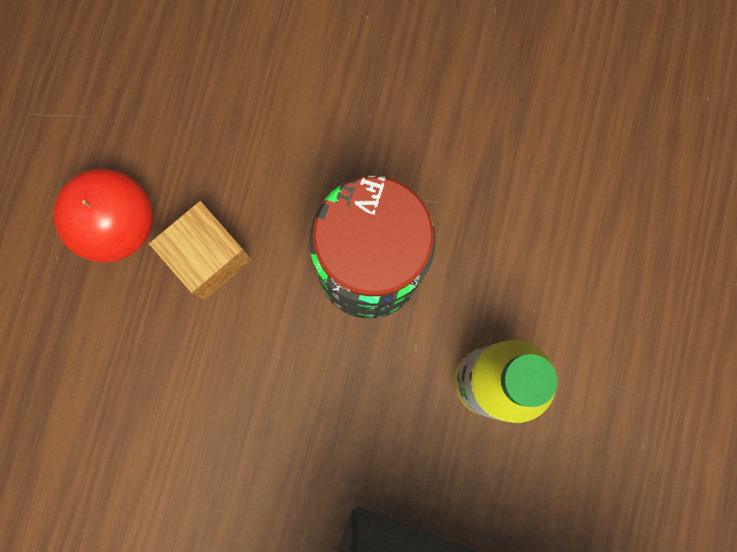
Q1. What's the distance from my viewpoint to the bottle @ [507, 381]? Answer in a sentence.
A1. Its depth is about 42.7 centimeters.

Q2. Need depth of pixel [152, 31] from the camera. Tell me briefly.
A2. Looks like 59.9 centimeters.

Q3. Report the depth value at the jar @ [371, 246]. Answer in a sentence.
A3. The jar @ [371, 246] sits about 44.1 centimeters away.

